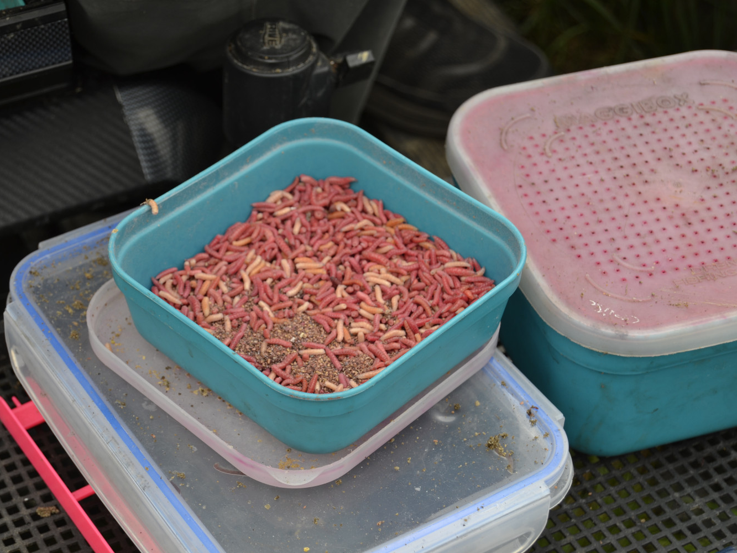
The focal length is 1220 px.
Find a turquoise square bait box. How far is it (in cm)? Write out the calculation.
Location: (235, 202)
Edge pixels: (112, 265), (517, 277)
Span in pixels = sqrt((517 - 112)^2 + (277 - 265)^2) = 405 px
Actual span: about 16.5 cm
Distance from the camera = focal length * actual span / span in pixels = 1220 * 16.5 / 405 = 49.7 cm
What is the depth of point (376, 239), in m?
0.528
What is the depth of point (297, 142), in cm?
53.7
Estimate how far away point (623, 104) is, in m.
0.563
